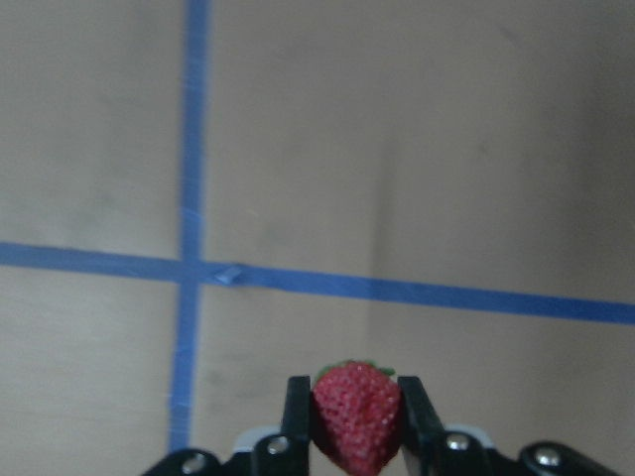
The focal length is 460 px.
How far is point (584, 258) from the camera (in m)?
0.232
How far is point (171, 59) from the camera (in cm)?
21.4
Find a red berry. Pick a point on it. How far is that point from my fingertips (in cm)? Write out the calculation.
Where the fingertips would meet: at (353, 405), depth ≈ 16.0 cm
Red berry: at (355, 430), depth ≈ 13.0 cm
Ahead = object depth - fingertip depth = 13.0 - 16.0 = -3.0 cm
Right of the fingertips ≈ -0.2 cm
Down from the fingertips ≈ -0.4 cm
Total distance = √(ahead² + right² + down²) = √((-3.0)² + (-0.2)² + (-0.4)²) = 3.0 cm
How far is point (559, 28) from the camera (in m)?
0.221
